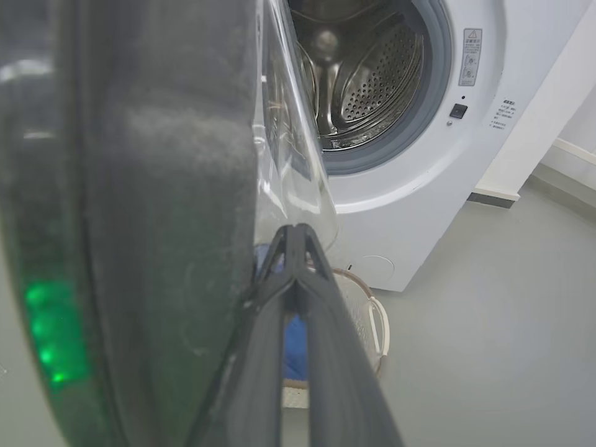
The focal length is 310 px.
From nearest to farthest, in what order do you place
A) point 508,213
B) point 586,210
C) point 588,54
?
point 588,54
point 508,213
point 586,210

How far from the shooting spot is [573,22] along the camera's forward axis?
390 mm

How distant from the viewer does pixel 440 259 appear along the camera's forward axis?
3.182 feet

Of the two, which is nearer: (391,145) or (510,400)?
(391,145)

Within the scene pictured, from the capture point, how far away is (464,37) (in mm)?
431

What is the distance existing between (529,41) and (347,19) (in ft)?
1.523

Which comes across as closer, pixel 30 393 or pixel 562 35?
pixel 562 35

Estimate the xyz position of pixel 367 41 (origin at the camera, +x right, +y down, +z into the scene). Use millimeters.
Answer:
(184, -481, 785)

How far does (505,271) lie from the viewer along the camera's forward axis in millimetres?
993

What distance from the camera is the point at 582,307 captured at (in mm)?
930

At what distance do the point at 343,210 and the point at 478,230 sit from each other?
31.41 inches

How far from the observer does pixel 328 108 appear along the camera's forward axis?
35.09 inches

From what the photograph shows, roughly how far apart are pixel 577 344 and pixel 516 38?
2.804 ft

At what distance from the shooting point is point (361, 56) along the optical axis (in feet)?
2.652

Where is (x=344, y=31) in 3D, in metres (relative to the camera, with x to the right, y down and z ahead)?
(0.118, -0.496, 0.764)

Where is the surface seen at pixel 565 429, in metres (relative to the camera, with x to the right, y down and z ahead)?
(0.573, 0.443, 0.626)

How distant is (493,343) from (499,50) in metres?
0.684

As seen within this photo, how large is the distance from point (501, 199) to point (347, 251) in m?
1.011

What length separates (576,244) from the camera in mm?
1217

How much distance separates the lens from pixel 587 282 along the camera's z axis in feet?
3.390

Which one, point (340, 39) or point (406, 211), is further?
point (340, 39)

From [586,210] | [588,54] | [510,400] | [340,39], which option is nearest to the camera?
[510,400]

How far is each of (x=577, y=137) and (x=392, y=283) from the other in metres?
1.649
